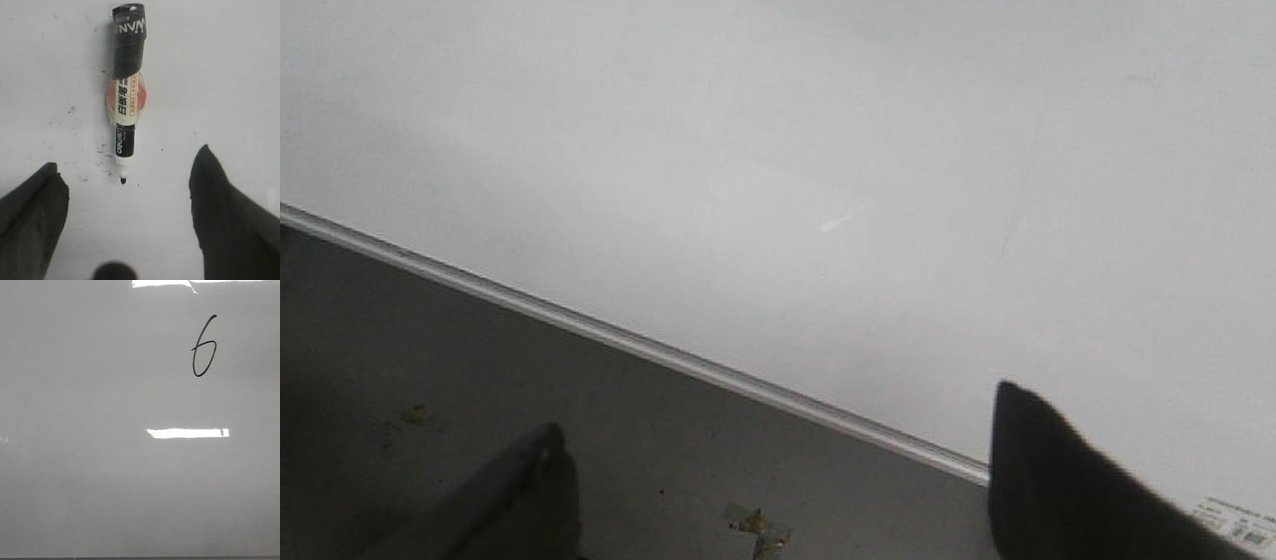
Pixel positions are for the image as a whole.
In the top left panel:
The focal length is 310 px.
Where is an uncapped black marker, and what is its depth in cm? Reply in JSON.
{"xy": [126, 96], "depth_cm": 21.2}
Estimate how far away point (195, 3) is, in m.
0.211
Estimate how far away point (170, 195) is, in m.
0.280
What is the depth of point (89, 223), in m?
0.294
